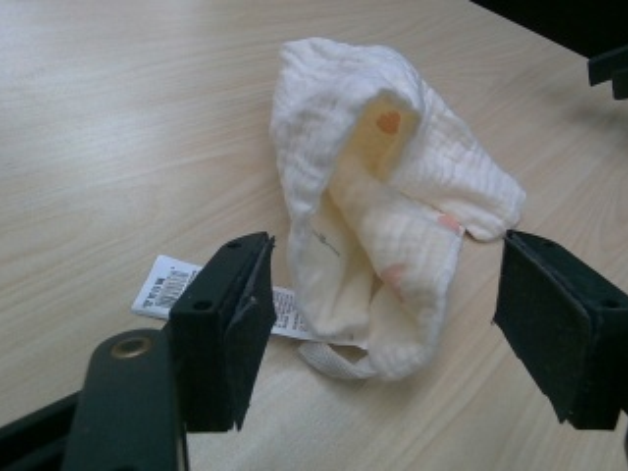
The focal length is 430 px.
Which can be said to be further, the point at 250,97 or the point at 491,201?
the point at 250,97

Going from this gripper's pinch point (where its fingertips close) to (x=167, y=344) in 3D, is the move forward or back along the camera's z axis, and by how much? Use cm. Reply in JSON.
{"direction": "back", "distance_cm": 4.6}

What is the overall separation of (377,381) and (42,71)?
10.77 inches

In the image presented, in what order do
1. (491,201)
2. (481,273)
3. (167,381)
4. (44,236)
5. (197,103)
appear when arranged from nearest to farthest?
(167,381)
(44,236)
(481,273)
(491,201)
(197,103)

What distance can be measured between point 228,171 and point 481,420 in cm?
17.3

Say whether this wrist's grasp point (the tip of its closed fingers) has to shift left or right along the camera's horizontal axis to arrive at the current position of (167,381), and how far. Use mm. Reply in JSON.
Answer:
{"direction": "left", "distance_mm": 38}

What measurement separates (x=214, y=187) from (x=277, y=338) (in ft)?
0.308

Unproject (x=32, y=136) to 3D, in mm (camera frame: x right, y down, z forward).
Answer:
(-147, -52, 233)

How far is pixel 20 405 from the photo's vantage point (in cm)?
14.3

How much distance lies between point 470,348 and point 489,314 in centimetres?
2.4

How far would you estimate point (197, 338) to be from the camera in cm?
6.8

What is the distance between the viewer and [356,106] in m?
0.159

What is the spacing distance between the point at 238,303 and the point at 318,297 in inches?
4.24

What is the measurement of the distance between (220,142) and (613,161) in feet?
1.011

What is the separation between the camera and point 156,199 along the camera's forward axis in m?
0.215

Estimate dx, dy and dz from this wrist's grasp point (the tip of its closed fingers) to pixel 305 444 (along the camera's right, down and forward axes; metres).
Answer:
(-0.021, 0.064, 0.034)

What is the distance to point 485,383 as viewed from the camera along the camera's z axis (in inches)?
6.81

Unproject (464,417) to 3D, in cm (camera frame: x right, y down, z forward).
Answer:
(5.9, 7.1, 16.2)

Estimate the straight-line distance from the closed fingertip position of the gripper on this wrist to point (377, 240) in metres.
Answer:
0.072

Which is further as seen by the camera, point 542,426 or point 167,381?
point 542,426

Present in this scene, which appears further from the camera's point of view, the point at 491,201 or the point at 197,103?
the point at 197,103

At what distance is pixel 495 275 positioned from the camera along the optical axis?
217mm

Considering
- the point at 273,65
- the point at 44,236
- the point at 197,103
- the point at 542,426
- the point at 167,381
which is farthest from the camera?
the point at 273,65

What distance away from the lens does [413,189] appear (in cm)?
23.2

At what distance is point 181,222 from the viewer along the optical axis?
0.207 meters

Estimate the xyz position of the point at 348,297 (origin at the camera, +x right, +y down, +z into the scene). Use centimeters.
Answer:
(1.6, 2.8, 19.0)

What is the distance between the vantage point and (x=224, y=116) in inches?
10.83
